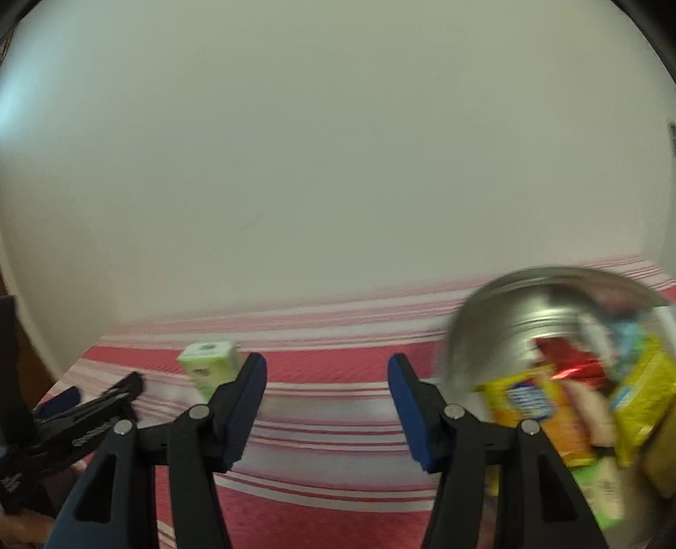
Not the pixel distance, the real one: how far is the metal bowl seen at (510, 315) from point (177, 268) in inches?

Around 20.6 in.

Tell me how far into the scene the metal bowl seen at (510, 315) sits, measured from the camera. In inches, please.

It's 9.2 in away.

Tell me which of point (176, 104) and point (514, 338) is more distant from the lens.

The more distant is point (176, 104).

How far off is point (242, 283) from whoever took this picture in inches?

Depth: 17.6 in.

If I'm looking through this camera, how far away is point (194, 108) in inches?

Approximately 12.6 in.

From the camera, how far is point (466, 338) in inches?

8.6 in.

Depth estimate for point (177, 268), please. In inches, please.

Depth: 17.9 in.

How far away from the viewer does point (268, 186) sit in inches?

Roughly 14.5 in.

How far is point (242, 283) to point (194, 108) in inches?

Straight line: 12.0 in.

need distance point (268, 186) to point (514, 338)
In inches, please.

The distance is about 14.1 in.

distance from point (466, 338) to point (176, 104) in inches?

Around 19.7 in.

